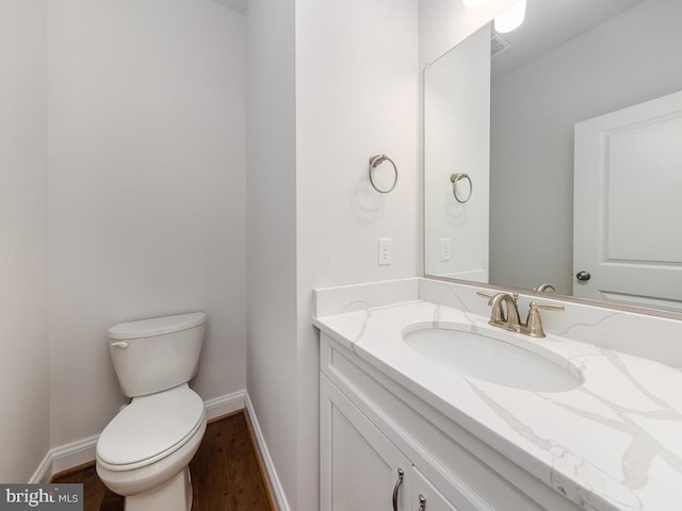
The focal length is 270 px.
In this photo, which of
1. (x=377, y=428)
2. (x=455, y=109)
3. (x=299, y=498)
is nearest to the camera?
(x=377, y=428)

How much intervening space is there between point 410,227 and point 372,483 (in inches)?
36.5

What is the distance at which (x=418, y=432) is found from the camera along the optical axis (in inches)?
22.6

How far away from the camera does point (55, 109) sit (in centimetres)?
130

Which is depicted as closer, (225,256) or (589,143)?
(589,143)

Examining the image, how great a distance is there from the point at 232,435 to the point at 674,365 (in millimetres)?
1909

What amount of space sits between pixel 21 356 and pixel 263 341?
3.14 ft

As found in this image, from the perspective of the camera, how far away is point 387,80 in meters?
1.14

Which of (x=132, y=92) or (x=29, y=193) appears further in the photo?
(x=132, y=92)

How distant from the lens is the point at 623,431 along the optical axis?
1.33 ft

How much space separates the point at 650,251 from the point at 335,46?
1.15 metres

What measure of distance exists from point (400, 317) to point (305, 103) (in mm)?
830

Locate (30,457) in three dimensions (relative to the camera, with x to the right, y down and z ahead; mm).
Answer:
(-1347, 876, 1165)

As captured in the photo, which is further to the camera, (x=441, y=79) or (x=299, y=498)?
(x=441, y=79)

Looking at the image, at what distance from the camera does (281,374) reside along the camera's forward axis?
109 cm

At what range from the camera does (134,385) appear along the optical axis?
132cm

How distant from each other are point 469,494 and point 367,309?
2.13 ft

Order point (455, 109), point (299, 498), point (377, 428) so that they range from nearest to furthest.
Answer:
point (377, 428) < point (299, 498) < point (455, 109)

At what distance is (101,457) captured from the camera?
94 cm

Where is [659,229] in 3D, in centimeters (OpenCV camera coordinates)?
(79, -6, 66)

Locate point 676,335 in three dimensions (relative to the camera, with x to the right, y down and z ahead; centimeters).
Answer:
(76, 18, 61)

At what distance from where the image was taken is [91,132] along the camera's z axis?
137cm

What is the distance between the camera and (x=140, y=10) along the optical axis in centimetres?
146
